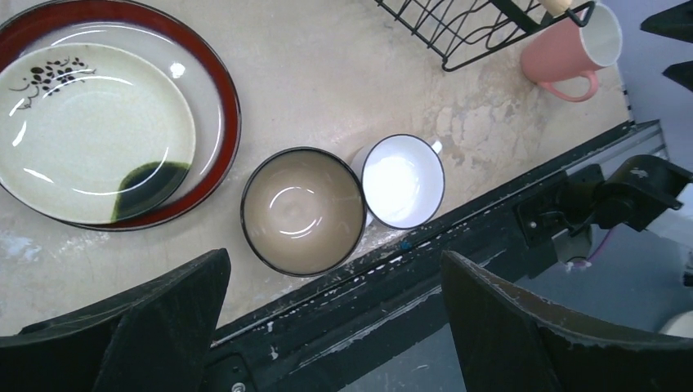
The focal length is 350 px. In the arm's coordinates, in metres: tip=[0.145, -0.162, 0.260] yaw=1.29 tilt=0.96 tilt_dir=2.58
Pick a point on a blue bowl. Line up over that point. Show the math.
Blue bowl: at (303, 211)
Where the gripper would land: (259, 235)
Error right in the image ≈ 0.052 m
Error up in the image ≈ 0.026 m
Image right, in the arm's axes = (cos(yaw), sin(yaw)) = (cos(1.29), sin(1.29)) = (0.277, 0.961)
Image up, in the arm's axes = (-sin(yaw), cos(yaw)) = (-0.961, 0.277)
Move = error right × image right + error up × image up = 0.052 × (0.277, 0.961) + 0.026 × (-0.961, 0.277) = (-0.011, 0.057) m
New position = tip + move = (0.145, -0.162) + (-0.011, 0.057) = (0.134, -0.105) m
Distance to move = √((-0.011)² + 0.057²) = 0.058 m
Already lined up (within 0.02 m)? 0.058 ≥ 0.02, so no
